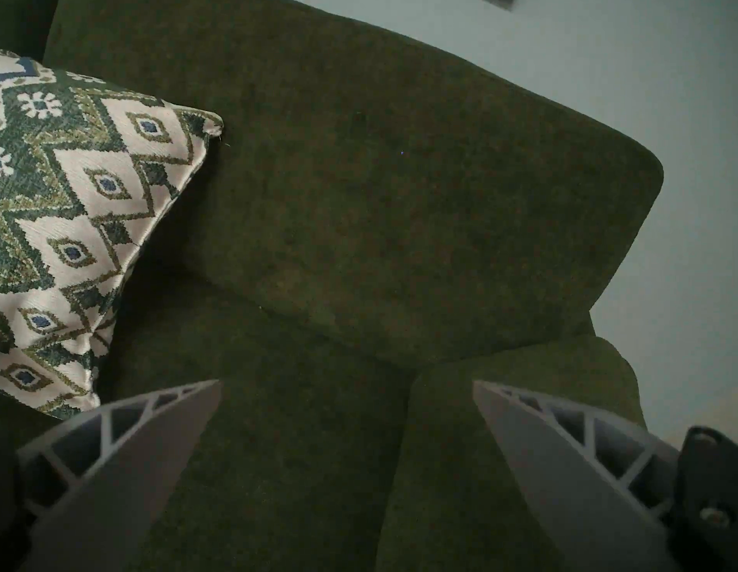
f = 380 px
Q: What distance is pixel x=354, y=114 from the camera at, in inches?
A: 18.7 in
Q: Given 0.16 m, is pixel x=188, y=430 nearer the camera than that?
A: yes
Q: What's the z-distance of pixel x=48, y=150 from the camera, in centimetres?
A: 32.8 cm
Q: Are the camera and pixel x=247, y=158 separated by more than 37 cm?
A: yes
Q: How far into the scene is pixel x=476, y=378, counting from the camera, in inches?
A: 18.7 in
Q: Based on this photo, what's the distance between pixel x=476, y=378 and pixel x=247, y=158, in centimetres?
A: 42.2 cm
